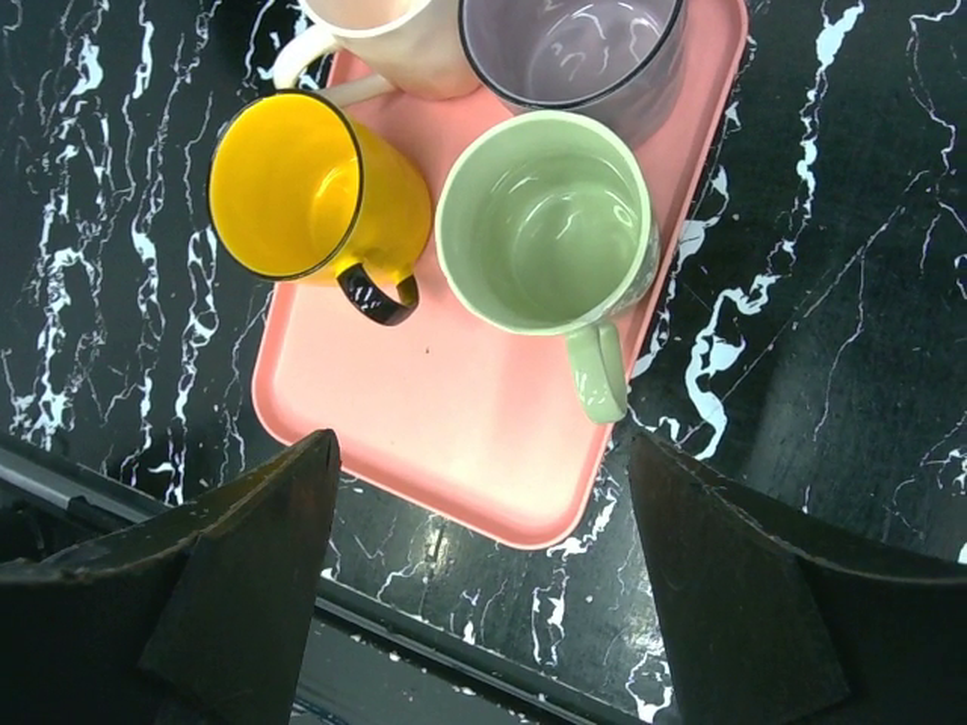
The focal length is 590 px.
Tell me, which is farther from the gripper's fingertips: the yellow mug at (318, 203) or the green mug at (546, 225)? the yellow mug
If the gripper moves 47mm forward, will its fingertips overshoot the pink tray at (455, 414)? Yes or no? no
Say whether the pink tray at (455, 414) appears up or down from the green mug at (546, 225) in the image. down
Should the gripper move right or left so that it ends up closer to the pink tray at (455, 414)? left
